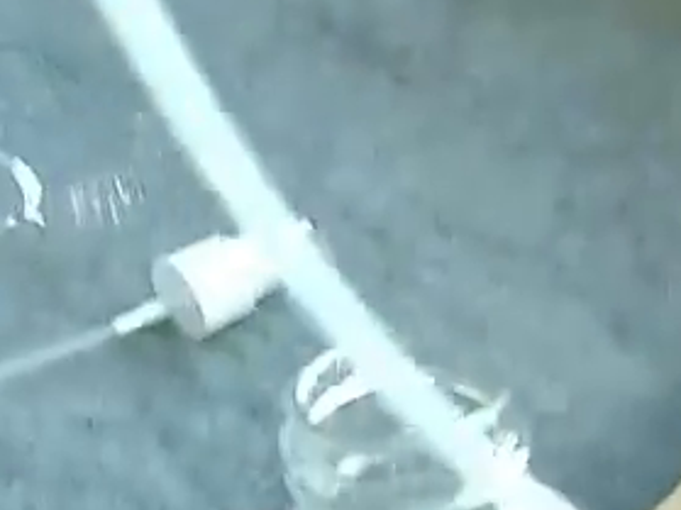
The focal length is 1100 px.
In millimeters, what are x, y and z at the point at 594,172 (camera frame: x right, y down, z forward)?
(79, -26, 340)

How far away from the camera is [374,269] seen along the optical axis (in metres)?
0.31

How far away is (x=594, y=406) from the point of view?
0.28 meters

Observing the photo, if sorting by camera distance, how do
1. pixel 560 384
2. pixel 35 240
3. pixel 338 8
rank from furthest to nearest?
pixel 338 8 > pixel 35 240 > pixel 560 384

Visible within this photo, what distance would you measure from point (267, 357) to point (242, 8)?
144 millimetres

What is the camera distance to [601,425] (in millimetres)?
276

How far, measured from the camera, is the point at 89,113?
34.2cm

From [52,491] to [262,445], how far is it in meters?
0.05

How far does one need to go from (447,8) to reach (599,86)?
0.06 m

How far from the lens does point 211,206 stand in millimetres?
320

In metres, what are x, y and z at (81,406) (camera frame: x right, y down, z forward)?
(-0.062, 0.037, 0.272)

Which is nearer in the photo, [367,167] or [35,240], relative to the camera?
[35,240]

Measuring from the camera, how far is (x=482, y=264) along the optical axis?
12.22 inches

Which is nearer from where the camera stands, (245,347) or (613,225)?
(245,347)

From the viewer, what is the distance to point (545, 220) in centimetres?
32.4

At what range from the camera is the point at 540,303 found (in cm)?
30.2

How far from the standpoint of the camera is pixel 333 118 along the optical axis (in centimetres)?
34.7

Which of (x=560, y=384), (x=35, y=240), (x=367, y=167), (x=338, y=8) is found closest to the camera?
(x=560, y=384)

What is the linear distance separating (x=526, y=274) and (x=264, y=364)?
79mm

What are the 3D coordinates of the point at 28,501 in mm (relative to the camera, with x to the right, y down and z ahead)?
(-70, 56, 255)

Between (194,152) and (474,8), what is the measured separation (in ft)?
0.40

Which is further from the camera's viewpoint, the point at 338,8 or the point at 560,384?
the point at 338,8

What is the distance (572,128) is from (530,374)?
102mm
